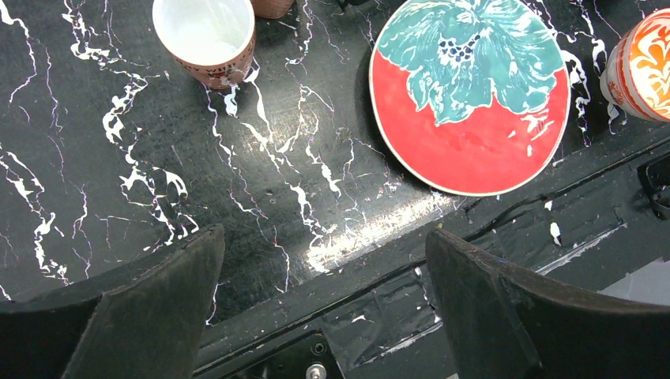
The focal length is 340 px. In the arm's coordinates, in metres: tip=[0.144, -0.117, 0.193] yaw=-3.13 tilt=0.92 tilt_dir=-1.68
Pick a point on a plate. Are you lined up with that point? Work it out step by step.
Plate: pixel (471, 84)
Where the gripper would land if lowered vertically: (294, 217)
Offset right in the picture ≈ 0.181 m
Offset up in the picture ≈ 0.138 m
Picture right, in the arm's axes = (cos(yaw), sin(yaw)) = (cos(-3.13), sin(-3.13)) = (-1.000, -0.012)
Picture up, in the arm's axes = (-sin(yaw), cos(yaw)) = (0.012, -1.000)
Move = offset right × picture right + offset up × picture up = 0.181 × (-1.000, -0.012) + 0.138 × (0.012, -1.000) = (-0.179, -0.140) m
Goal = tip + move = (0.144, -0.117) + (-0.179, -0.140) = (-0.035, -0.257) m
Length of the move = √((-0.179)² + (-0.140)²) = 0.227 m
Lined up (within 0.02 m)? 0.227 ≥ 0.02, so no
